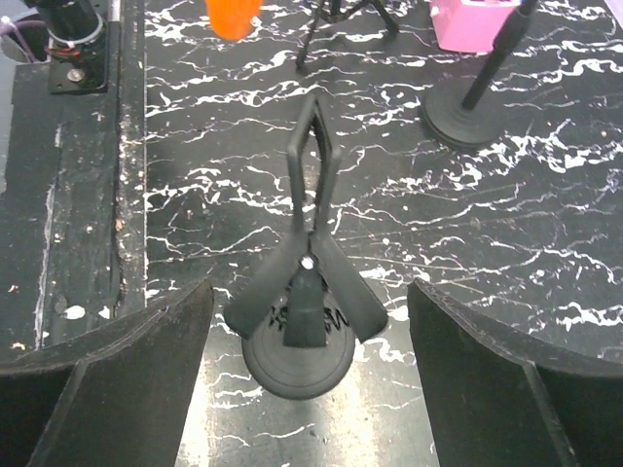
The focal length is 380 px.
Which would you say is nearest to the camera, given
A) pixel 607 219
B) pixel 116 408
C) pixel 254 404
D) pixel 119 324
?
pixel 116 408

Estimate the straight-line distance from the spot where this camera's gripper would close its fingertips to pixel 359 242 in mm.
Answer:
274

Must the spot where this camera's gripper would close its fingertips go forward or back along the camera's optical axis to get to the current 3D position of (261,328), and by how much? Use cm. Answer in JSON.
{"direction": "forward", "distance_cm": 21.8}

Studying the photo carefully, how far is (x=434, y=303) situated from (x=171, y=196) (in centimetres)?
37.4

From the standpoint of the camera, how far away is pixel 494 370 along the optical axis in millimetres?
77

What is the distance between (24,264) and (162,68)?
0.29 meters

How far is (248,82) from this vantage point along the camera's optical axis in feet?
1.62

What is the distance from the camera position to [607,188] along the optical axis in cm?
46.3

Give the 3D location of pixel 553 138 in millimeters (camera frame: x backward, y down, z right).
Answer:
(-488, -128, 312)

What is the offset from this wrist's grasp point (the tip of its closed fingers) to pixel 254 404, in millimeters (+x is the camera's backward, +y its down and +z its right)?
(-201, 134, -51)

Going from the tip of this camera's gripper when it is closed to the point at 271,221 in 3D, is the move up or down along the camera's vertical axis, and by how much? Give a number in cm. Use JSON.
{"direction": "up", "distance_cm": 3.7}

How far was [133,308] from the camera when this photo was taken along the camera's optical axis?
1.252ft

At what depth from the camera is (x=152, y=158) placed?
0.44 metres

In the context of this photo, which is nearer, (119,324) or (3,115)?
(119,324)

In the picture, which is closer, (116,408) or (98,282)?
(116,408)

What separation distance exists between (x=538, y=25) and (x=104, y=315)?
0.70m

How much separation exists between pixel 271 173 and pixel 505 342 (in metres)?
0.39

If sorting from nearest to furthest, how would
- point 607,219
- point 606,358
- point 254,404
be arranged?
1. point 254,404
2. point 606,358
3. point 607,219

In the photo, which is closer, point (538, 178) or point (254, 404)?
point (254, 404)

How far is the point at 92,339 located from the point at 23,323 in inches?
14.42

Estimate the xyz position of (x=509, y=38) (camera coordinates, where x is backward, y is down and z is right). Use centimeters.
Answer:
(-37.3, -19.7, 19.5)

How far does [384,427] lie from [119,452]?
31.9cm

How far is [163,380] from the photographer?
0.10m

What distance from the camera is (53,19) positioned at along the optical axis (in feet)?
1.49

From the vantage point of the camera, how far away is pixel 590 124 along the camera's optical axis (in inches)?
19.70

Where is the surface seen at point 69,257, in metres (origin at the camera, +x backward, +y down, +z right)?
(-0.396, 0.021, -0.254)

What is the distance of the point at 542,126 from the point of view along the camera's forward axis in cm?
49.4
